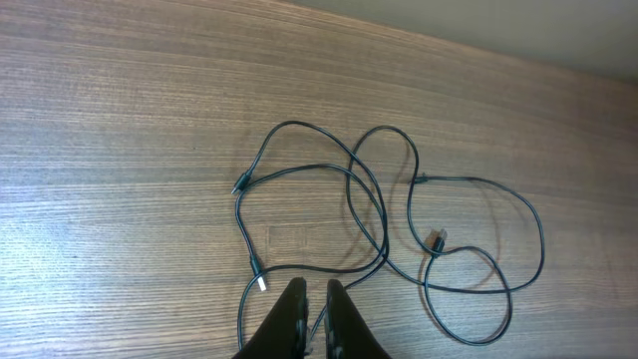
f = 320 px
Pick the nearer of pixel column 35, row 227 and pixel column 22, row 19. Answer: pixel column 35, row 227
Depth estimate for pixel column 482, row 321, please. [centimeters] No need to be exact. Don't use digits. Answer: thirty-six centimetres
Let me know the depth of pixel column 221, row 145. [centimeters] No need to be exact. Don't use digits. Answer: thirty-two centimetres
